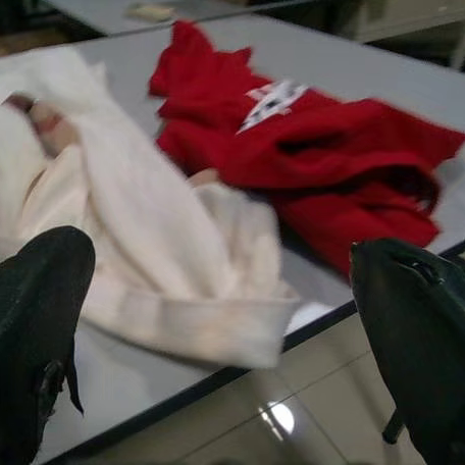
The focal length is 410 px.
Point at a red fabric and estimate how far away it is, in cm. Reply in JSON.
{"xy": [343, 169], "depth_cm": 25.8}
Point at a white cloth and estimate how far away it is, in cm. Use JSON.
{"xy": [189, 286], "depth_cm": 23.2}
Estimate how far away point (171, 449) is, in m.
0.856
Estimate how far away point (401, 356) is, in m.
0.078
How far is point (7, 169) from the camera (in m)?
0.306
